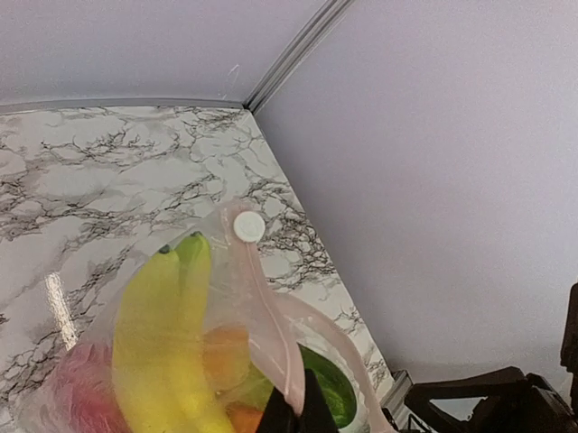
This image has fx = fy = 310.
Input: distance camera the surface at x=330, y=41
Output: 56.3 cm
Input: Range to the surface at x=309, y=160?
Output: 65.6 cm
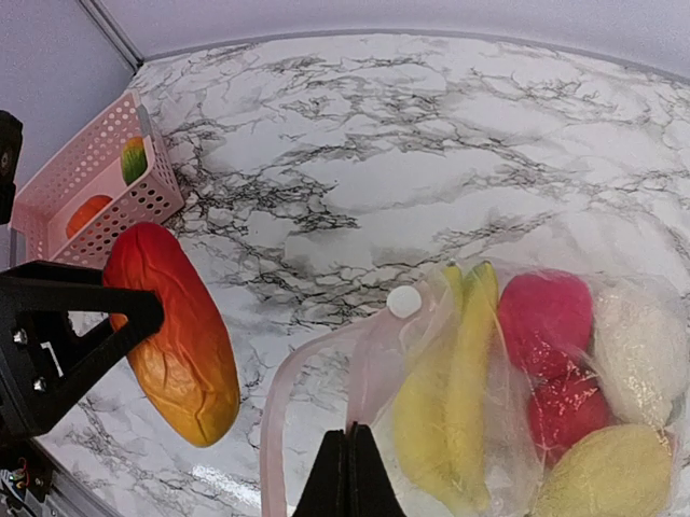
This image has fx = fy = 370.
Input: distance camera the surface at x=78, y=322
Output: 41.1 cm
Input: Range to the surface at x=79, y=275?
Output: 16.4 cm
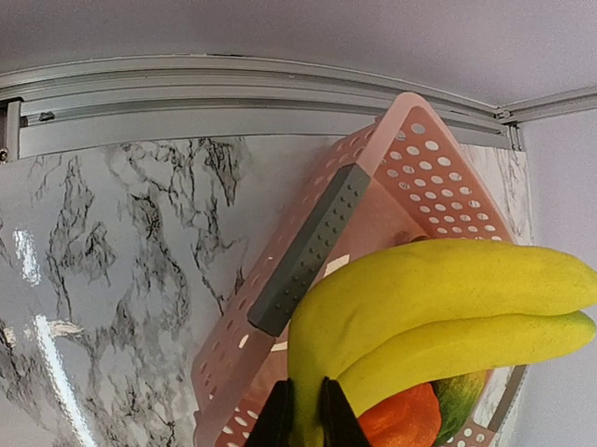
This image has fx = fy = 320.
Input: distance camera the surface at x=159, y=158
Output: 17.0 cm
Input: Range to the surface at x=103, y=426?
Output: 14.6 cm
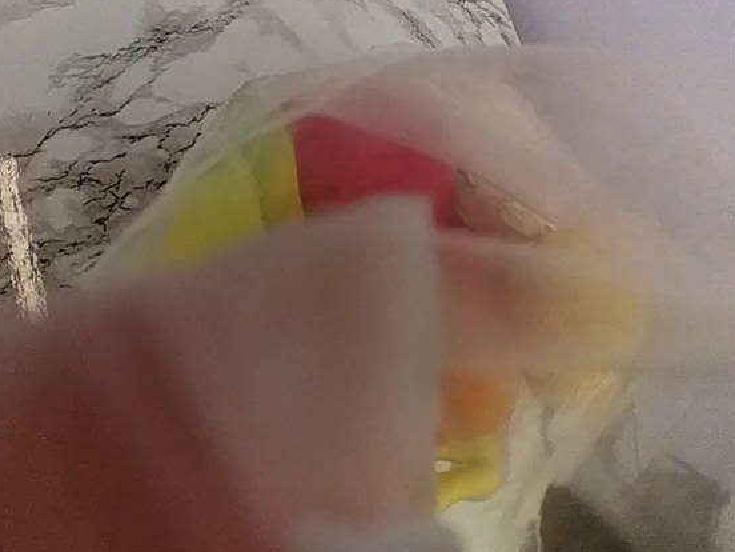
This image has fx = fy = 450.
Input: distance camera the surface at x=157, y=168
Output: 17.7 cm
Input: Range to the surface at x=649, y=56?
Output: 39.6 cm
